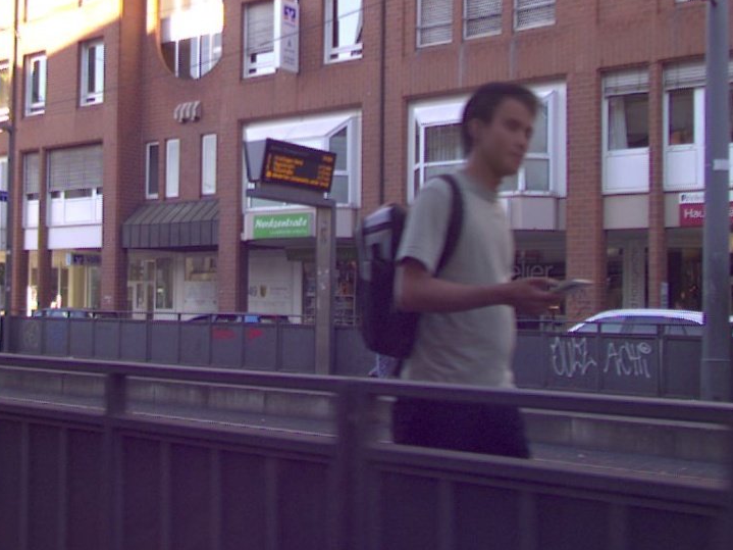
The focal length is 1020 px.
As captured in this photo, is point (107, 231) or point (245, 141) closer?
point (245, 141)

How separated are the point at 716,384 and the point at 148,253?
79.4ft

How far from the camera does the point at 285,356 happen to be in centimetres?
1564

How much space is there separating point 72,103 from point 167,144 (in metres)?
3.68

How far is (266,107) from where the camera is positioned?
27399mm

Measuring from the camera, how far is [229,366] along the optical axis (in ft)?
52.7

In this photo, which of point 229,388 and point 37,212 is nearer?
point 229,388

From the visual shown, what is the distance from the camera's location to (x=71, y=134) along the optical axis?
3174 cm

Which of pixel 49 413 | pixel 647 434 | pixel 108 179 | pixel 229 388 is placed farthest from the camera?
pixel 108 179

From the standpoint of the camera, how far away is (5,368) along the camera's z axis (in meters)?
16.3

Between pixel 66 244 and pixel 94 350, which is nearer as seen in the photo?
pixel 94 350

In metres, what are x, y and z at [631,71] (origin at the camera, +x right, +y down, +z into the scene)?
(5.43, -4.15, 22.56)

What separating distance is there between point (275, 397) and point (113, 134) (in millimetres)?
19910

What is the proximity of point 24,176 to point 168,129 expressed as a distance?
6.18 meters

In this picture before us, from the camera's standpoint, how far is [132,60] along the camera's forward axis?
31.1 m

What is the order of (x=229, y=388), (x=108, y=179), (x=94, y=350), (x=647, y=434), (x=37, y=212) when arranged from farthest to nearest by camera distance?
(x=37, y=212), (x=108, y=179), (x=94, y=350), (x=229, y=388), (x=647, y=434)

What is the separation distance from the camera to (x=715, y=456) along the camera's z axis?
33.3ft

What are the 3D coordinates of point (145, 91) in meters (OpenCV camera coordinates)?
(-7.02, -5.63, 31.38)

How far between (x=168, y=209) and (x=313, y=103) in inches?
259

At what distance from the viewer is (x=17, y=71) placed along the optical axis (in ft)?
110

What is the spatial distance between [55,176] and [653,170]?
19.2 metres

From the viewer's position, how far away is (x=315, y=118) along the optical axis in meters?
26.9

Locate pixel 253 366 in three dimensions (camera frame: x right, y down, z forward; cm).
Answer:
(-183, 140, 1596)
